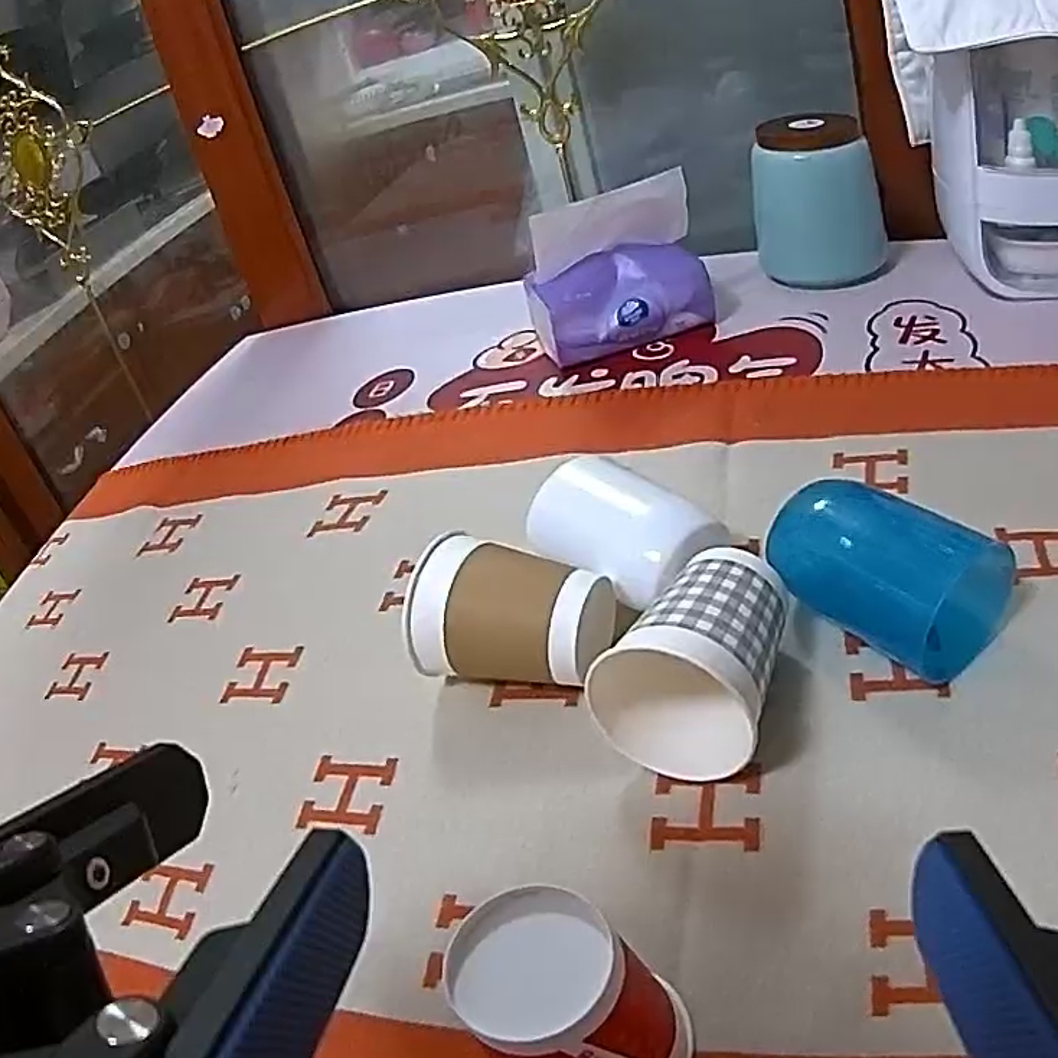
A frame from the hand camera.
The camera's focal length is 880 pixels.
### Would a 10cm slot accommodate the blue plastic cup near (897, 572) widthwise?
yes

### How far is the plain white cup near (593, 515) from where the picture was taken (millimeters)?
441mm

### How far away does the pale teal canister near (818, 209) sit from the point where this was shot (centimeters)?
66.0cm

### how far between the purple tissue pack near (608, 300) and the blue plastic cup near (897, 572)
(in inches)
15.5in

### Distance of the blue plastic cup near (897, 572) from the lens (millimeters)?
366mm

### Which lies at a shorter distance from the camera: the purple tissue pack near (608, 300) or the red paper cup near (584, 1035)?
the red paper cup

